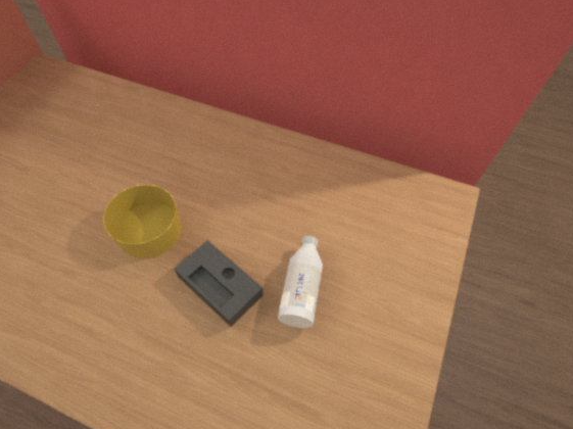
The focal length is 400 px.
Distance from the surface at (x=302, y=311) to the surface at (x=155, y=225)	36 cm
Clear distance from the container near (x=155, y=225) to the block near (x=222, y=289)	6 cm
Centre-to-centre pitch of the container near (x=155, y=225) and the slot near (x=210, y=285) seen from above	20 cm
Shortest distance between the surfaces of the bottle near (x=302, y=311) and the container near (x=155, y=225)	23 cm
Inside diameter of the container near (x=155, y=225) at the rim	13 cm
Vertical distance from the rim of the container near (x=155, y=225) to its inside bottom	6 cm
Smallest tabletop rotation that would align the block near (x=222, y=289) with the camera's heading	50 degrees
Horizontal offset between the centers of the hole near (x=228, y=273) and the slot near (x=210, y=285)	4 cm
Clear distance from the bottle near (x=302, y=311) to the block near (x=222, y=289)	4 cm
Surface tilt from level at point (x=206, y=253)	0 degrees
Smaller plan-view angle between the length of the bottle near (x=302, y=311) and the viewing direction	9 degrees
